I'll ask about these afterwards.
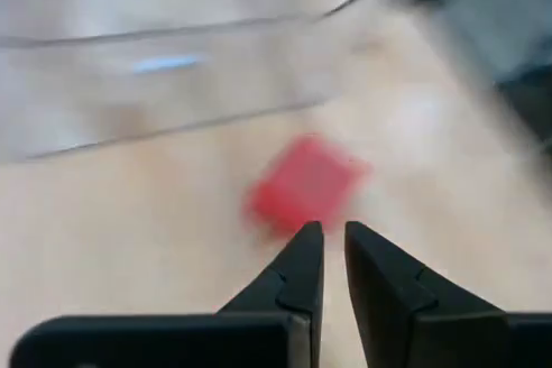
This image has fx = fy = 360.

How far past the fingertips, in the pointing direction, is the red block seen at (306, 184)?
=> Roughly 92 millimeters
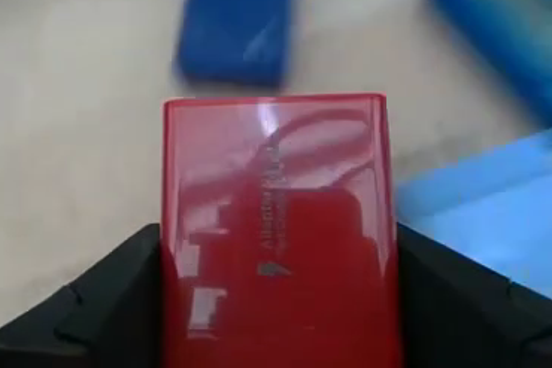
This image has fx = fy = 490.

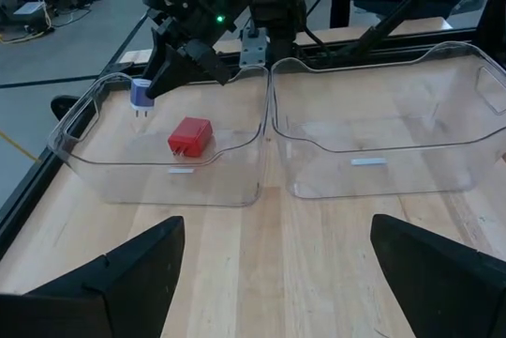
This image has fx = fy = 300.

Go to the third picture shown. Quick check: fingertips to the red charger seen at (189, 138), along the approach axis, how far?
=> Roughly 334 millimeters
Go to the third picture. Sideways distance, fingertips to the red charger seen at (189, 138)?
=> Left by 97 millimeters
